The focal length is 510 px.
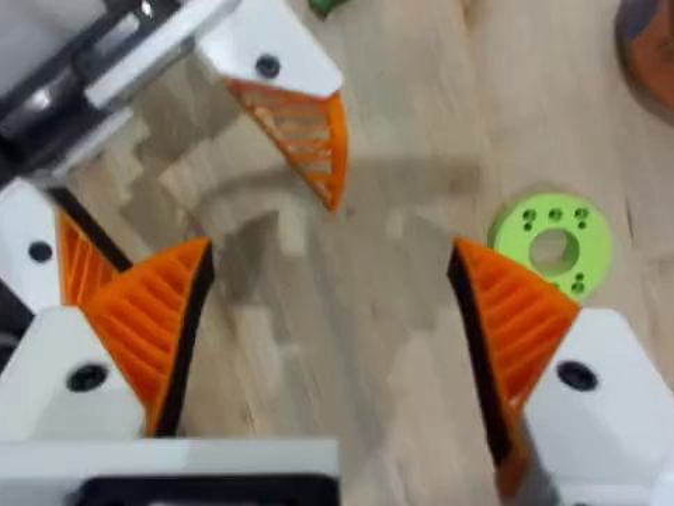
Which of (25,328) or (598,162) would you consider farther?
(25,328)

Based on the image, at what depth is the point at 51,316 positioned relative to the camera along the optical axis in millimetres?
130

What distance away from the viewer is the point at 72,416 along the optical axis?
4.13 inches

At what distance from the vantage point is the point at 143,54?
0.194m

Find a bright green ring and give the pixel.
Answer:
(549,246)

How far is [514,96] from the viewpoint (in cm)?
39.0

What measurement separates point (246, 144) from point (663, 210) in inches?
12.95

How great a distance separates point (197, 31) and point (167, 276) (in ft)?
0.334

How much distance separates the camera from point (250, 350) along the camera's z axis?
0.423 m

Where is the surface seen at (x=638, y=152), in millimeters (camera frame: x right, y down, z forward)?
(231, -77, 400)

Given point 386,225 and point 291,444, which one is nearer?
point 291,444

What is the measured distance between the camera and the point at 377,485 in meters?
0.453

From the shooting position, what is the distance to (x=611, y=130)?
1.301 ft

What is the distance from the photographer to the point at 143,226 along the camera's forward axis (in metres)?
0.400

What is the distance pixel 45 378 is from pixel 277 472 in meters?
0.061

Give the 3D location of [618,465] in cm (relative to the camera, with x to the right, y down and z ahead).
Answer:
(5.4, 4.1, 10.0)

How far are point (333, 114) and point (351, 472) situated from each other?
33.9 centimetres

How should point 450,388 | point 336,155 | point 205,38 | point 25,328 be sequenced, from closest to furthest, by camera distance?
point 205,38 < point 336,155 < point 450,388 < point 25,328
